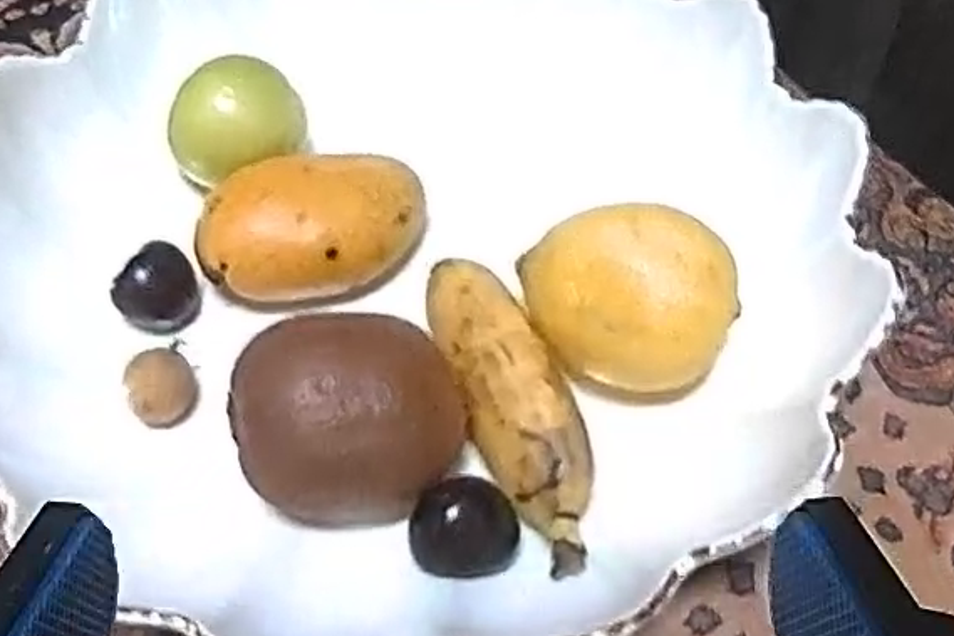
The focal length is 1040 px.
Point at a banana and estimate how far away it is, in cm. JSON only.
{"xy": [523, 413], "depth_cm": 26.9}
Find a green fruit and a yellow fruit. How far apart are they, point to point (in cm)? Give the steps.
Green fruit: pixel (235, 111), depth ≈ 33.4 cm
Yellow fruit: pixel (636, 299), depth ≈ 27.4 cm
Gap across the image ≈ 13.3 cm
Depth gap = 33.4 − 27.4 = 6.0 cm
Distance = √(gap across the image² + depth gap²) = √(13.3² + 6.0²) = 14.6 cm
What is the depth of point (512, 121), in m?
0.367
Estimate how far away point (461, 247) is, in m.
0.344
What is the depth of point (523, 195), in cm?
35.4
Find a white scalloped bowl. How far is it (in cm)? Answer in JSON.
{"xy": [532, 81], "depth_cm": 36.8}
